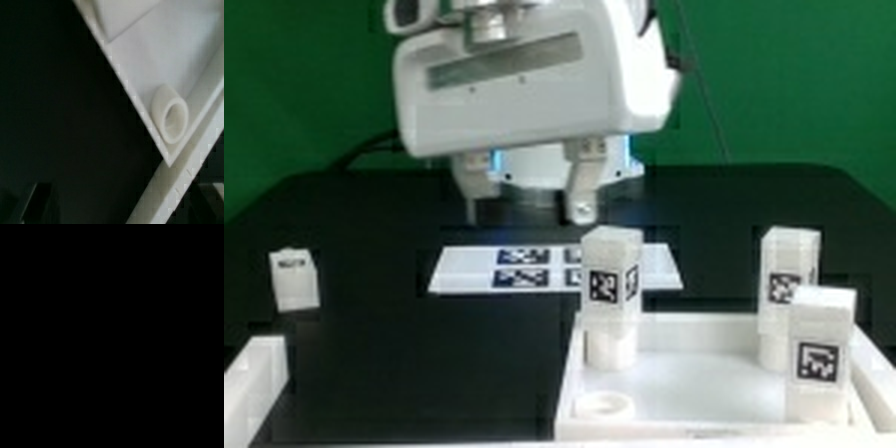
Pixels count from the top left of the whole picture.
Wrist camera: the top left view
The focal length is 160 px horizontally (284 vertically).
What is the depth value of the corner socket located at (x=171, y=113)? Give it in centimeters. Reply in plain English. The range from the camera to the corner socket located at (x=171, y=113) is 18.9 centimeters.
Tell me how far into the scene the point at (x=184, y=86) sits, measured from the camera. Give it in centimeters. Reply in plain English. The point at (x=184, y=86) has a depth from the camera of 20.3 centimeters.
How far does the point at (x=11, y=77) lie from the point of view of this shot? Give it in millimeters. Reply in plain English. Relative to the camera, the point at (x=11, y=77) sits at a depth of 159 millimeters.
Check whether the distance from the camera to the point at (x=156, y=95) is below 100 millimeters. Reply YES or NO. NO
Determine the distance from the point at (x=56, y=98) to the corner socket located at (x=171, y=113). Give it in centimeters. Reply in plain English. Straight-line distance, the point at (x=56, y=98) to the corner socket located at (x=171, y=113): 13.3 centimeters.
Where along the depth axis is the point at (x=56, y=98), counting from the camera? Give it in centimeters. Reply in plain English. The point at (x=56, y=98) lies at roughly 17.4 centimeters from the camera.
